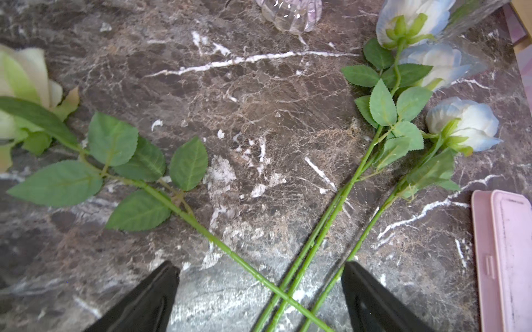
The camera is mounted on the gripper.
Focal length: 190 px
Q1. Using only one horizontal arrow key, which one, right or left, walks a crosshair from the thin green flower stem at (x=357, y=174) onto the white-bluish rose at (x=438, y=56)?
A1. right

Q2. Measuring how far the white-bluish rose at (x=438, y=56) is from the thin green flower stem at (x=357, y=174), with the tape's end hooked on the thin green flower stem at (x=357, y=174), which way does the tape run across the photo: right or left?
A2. right

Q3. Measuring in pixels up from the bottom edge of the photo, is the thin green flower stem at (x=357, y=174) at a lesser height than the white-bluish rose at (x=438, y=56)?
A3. yes

